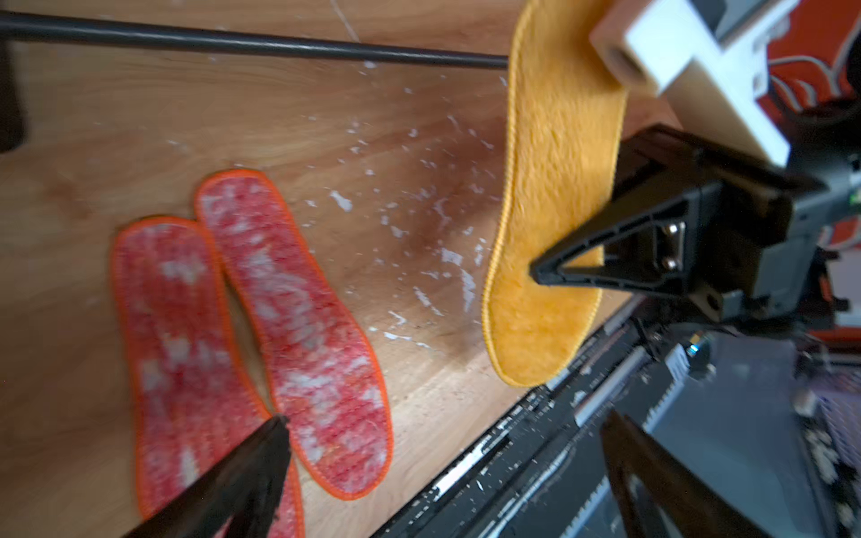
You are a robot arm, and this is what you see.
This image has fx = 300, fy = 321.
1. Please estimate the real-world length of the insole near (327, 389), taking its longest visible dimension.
9.5 inches
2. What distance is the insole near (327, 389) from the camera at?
8.7 inches
